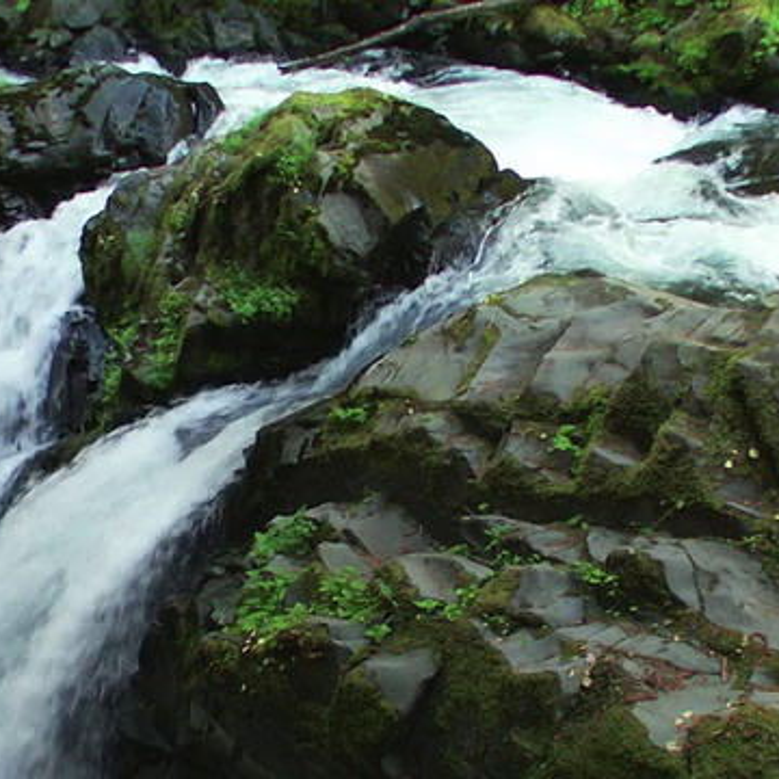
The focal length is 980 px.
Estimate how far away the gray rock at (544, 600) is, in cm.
388.3
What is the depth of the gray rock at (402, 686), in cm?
390.2
